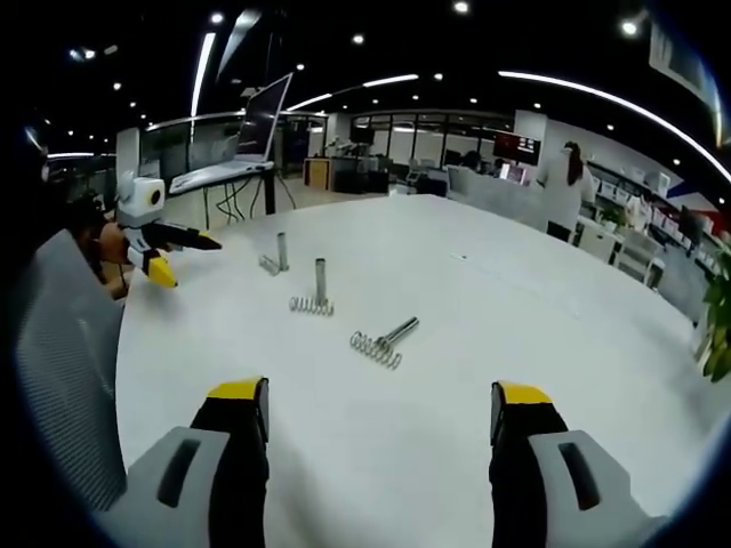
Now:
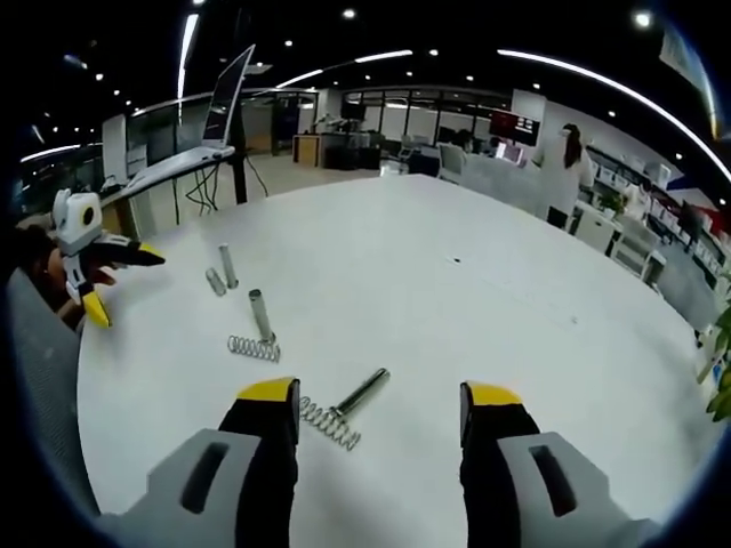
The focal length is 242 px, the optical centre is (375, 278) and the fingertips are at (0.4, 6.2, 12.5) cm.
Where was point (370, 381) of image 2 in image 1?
[406, 324]
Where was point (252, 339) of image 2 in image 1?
[311, 299]
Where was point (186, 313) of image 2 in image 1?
[243, 286]
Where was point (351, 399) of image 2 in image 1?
[395, 333]
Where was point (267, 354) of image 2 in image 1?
[323, 310]
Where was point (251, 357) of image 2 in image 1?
[310, 313]
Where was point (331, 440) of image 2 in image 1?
[379, 363]
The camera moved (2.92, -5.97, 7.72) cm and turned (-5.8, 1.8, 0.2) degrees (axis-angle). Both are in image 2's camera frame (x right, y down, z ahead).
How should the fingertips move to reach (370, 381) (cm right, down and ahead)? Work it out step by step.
In image 1: (406, 324)
Lens distortion: too large to triangulate
Depth ≈ 18.4 cm
Right of the camera ≈ -0.4 cm
Down from the camera ≈ 8.4 cm
From the fingertips = (right, down, depth) − fingertips = (-0.4, 8.4, 18.4) − (0.4, 6.2, 12.5) = (-0.8, 2.2, 5.9) cm
Between the fingers? no
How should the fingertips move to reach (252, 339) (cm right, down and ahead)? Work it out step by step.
In image 1: (311, 299)
Lens distortion: too large to triangulate
Depth ≈ 21.0 cm
Right of the camera ≈ -12.0 cm
Down from the camera ≈ 6.0 cm
From the fingertips = (right, down, depth) − fingertips = (-12.0, 6.0, 21.0) − (0.4, 6.2, 12.5) = (-12.4, -0.2, 8.5) cm
Between the fingers? no
